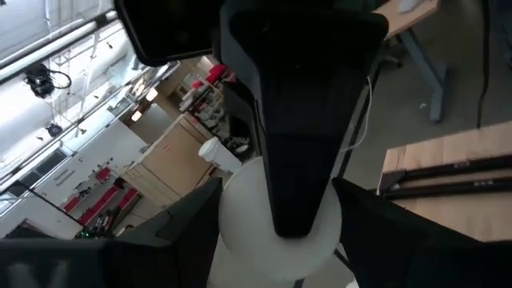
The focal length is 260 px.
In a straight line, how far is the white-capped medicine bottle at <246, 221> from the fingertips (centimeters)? Measured at the fingertips, my distance to the white-capped medicine bottle at <246, 221> is 2.5 centimeters.
